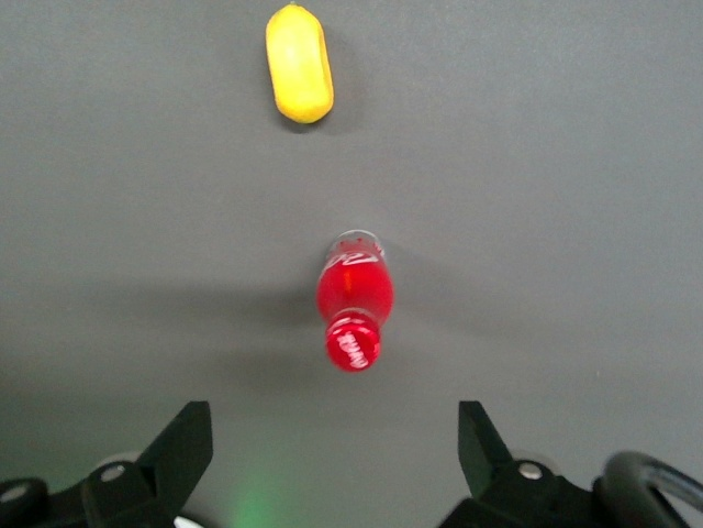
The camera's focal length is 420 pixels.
So how far away from us is pixel <400, 186> in this picture?
A) 1851 millimetres
B) 368 millimetres
C) 1080 millimetres
D) 630 millimetres
-> B
closer to camera: pixel <447, 409> or pixel <193, 88>?
A) pixel <447, 409>
B) pixel <193, 88>
-> B
Of pixel <260, 29> and pixel <252, 277>, is the latter farther from the camera?
A) Yes
B) No
-> A
Looking at this photo, what's the depth of pixel <388, 224>?
A) 235 millimetres
B) 377 millimetres
-> B
What's the distance from my viewpoint to pixel <618, 131>?
A) 100 millimetres
B) 234 millimetres
C) 153 millimetres
D) 359 millimetres
-> D
How far from pixel <618, 131> is pixel <388, 224>?
A) 212 millimetres
B) 102 millimetres
C) 49 millimetres
-> A
